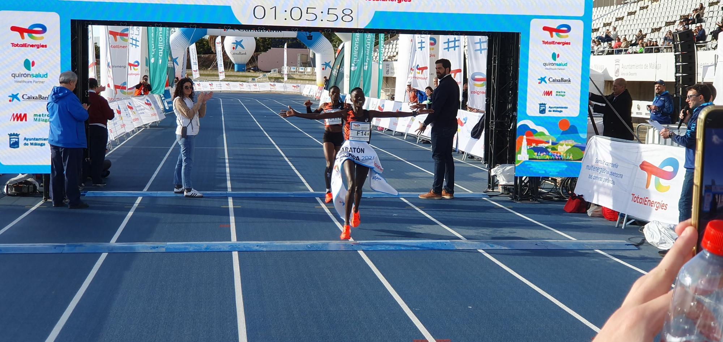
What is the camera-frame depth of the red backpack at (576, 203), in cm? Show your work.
Opposite edges: (563, 208), (587, 208)
True span across the view ≈ 35.5 cm
Span in the image = 587 - 563 = 24 px
Focal length ≈ 670 px
Depth = focal length · true span / span in the image = 670 · 35.5 / 24 = 991.0 cm
